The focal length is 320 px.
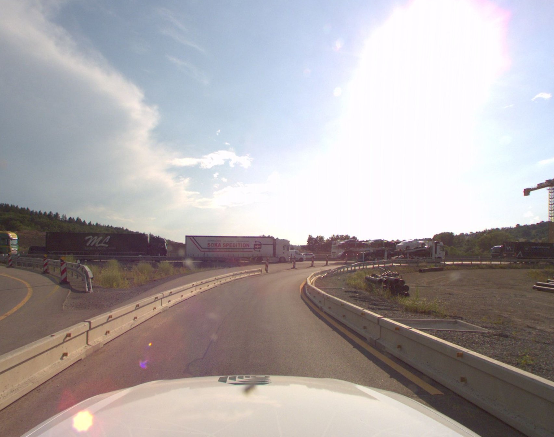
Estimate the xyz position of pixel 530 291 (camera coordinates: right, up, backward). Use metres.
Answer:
(17.95, -5.29, -24.52)

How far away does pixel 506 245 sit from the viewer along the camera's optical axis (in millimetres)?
66481

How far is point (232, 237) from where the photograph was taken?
47.9 meters

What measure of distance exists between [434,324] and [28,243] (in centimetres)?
7445

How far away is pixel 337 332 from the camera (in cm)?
646

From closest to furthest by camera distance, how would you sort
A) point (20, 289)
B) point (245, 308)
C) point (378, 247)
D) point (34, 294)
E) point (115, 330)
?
point (115, 330) < point (245, 308) < point (34, 294) < point (20, 289) < point (378, 247)

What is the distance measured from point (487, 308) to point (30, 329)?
14.2m

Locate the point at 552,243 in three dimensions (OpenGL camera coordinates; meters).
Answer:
(51.70, -5.22, -66.75)

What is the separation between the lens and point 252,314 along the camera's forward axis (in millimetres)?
8188

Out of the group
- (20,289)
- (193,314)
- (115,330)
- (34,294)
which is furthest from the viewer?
(20,289)

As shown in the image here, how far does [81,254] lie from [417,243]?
54377 mm

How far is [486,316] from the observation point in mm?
10573

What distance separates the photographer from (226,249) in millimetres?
47526

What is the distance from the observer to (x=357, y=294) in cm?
1399

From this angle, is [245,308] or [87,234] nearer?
[245,308]

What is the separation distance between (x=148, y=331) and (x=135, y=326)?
582mm

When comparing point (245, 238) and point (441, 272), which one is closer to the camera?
point (441, 272)

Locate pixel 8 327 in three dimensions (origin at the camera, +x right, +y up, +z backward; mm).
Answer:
(-5984, -2369, -6118)

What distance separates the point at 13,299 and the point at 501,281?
39.4 meters

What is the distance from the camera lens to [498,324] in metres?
8.73

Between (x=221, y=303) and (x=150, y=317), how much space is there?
318cm

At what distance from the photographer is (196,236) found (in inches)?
1819

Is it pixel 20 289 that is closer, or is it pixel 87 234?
pixel 20 289
